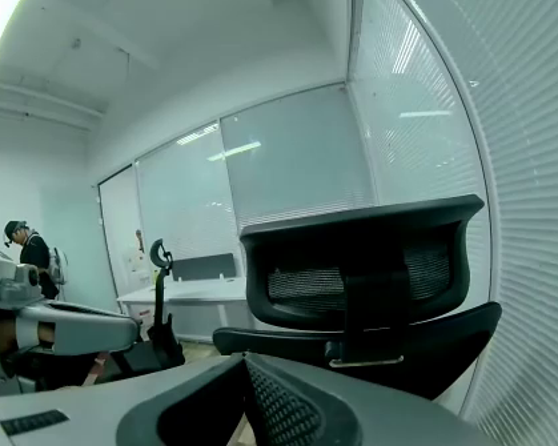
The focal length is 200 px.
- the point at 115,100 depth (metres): 2.35
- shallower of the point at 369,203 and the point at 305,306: point at 305,306
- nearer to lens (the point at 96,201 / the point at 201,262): point at 201,262
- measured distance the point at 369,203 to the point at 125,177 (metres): 2.94
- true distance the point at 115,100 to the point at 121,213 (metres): 1.88
